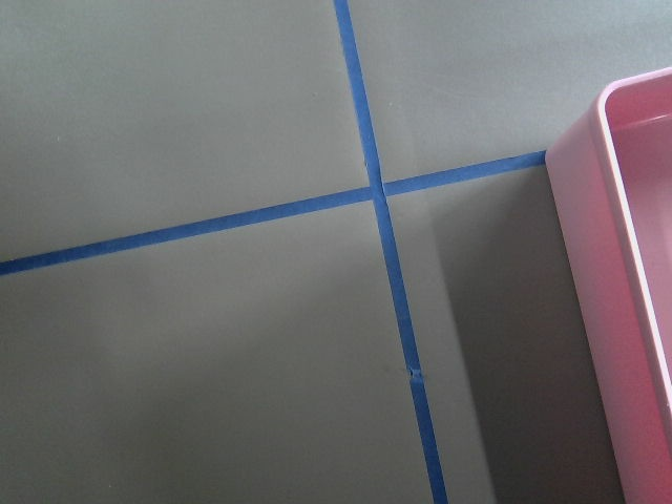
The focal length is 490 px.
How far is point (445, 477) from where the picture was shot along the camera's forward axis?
0.350 meters

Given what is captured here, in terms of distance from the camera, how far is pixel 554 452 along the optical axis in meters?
0.346

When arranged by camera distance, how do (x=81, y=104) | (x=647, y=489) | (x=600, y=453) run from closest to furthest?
1. (x=647, y=489)
2. (x=600, y=453)
3. (x=81, y=104)

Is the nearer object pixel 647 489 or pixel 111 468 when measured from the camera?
pixel 647 489

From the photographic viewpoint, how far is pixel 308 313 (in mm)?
357

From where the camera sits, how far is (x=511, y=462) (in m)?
0.348

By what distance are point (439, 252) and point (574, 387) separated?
0.444 feet

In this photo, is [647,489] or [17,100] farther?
[17,100]

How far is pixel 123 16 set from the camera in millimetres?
369

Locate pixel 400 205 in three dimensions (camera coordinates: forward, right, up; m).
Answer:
(0.355, 0.047, 0.036)

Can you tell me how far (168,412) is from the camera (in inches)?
14.24

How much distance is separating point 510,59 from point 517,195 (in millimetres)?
99

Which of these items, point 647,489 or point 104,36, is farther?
point 104,36

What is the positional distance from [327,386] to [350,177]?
15.3 cm

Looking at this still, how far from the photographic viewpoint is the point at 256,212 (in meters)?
0.361

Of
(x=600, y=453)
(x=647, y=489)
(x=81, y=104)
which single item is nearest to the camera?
(x=647, y=489)

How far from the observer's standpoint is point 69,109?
0.369 metres

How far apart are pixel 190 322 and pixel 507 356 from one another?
0.760 feet

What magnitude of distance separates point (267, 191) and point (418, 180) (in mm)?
111

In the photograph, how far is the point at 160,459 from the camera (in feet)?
1.185

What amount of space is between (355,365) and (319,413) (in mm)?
43

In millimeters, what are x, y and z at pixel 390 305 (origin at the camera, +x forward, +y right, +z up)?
(354, 39, -36)

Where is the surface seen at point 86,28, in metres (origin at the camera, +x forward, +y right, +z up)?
(0.370, -0.190, 0.172)
